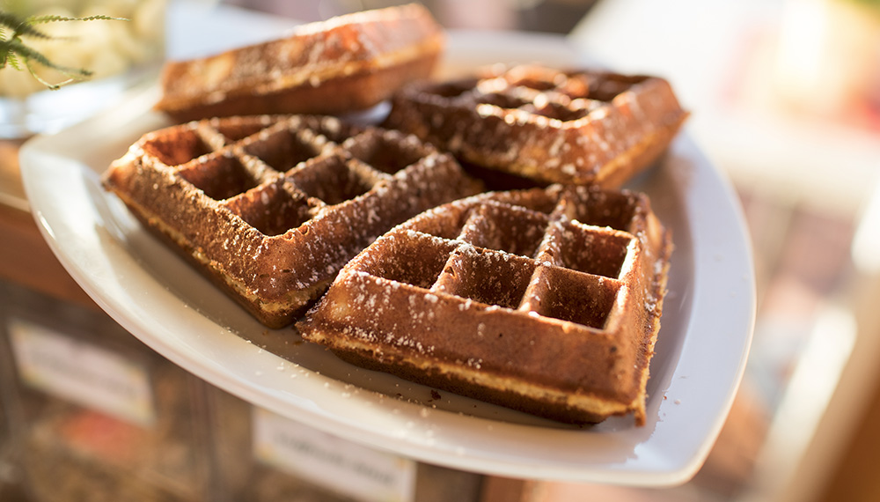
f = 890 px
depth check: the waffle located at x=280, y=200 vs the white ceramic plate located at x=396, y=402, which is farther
the waffle
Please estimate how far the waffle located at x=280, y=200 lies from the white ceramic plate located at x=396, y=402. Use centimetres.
9.9 cm
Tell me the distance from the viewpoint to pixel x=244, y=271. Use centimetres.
27.5 cm
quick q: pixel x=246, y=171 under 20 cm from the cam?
no
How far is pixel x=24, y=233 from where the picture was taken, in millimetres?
312 mm
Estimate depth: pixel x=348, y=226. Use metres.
0.296 m
